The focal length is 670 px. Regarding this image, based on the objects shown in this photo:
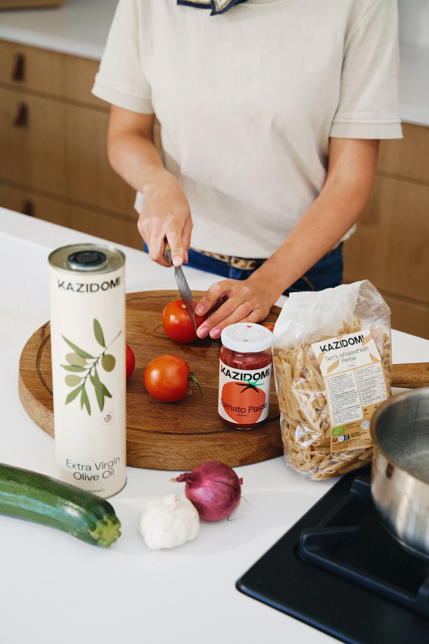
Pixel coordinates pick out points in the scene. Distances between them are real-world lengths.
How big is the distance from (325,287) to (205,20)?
60 centimetres

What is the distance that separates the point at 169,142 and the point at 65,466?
35.8 inches

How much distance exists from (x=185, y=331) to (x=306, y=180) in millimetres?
511

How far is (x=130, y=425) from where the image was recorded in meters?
0.86

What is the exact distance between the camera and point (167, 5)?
129cm

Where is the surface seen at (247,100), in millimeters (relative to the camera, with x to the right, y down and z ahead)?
(64, -425, 1279)

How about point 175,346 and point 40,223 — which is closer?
point 175,346

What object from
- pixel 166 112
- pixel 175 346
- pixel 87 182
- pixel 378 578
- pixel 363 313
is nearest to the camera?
pixel 378 578

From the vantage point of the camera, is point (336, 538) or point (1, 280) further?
point (1, 280)

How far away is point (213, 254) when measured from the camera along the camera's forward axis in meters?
1.43

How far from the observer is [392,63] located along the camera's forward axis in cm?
120

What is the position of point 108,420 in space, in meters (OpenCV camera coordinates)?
(-0.11, 0.10, 0.69)

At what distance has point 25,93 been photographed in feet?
9.88

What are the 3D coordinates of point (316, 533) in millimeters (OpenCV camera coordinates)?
(101, 209, 660)

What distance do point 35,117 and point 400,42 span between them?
162 cm

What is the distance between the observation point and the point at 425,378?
92cm

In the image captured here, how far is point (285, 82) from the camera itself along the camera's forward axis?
125cm

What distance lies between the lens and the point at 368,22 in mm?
1171

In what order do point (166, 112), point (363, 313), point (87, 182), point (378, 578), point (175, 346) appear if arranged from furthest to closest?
point (87, 182)
point (166, 112)
point (175, 346)
point (363, 313)
point (378, 578)

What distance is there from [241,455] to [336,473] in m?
0.12

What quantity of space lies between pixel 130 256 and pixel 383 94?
0.59m

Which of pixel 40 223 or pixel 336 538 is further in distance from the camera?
pixel 40 223

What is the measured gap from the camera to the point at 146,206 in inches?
47.0
